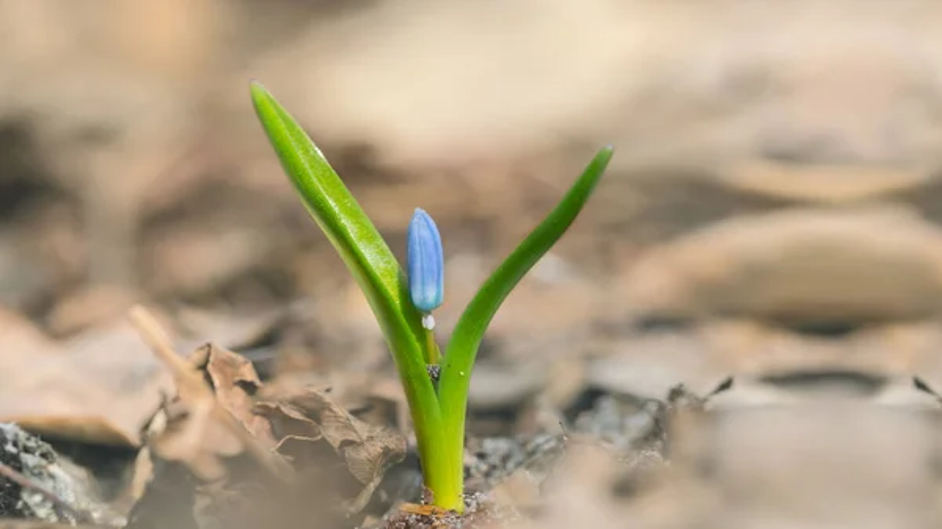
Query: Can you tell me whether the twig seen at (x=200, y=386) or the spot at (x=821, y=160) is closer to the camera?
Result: The twig seen at (x=200, y=386).
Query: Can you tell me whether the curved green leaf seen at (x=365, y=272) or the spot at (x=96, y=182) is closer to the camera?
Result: The curved green leaf seen at (x=365, y=272).
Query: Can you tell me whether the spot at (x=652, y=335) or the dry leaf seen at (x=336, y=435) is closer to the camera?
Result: The dry leaf seen at (x=336, y=435).
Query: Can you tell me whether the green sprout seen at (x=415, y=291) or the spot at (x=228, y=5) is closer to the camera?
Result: The green sprout seen at (x=415, y=291).
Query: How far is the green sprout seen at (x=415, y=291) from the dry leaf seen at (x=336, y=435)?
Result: 27 mm.
